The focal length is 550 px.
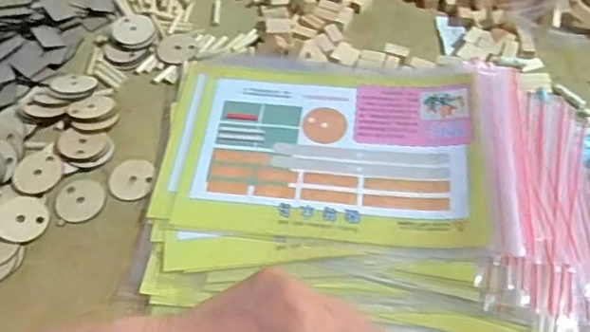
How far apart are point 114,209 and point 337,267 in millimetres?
167

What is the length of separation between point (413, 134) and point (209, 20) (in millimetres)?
217

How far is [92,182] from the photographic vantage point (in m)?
0.408

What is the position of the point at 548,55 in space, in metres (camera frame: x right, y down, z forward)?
(0.216, -0.094, 0.470)

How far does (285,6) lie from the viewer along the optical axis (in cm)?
49.8

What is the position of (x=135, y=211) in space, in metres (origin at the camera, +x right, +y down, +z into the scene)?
(-0.115, 0.032, 0.396)

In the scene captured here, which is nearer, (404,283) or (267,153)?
(404,283)

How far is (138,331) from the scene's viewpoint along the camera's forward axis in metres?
0.264

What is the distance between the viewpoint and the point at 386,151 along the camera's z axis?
405mm

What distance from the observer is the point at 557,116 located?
40.5 cm

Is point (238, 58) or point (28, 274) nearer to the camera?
point (28, 274)

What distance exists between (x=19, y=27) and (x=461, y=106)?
0.379 meters

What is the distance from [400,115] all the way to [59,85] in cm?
27.5

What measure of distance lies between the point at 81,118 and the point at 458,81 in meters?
0.295

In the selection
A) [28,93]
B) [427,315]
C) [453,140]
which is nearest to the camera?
[427,315]

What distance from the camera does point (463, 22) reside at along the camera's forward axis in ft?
1.606

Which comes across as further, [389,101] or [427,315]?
[389,101]

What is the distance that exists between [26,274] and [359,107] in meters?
0.266

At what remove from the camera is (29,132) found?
0.422 metres

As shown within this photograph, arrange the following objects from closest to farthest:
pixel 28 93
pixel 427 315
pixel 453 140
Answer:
pixel 427 315, pixel 453 140, pixel 28 93

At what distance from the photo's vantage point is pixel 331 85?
1.449 ft

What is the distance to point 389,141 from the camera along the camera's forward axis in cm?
41.0

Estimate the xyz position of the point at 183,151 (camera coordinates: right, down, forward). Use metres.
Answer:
(-0.084, -0.011, 0.414)
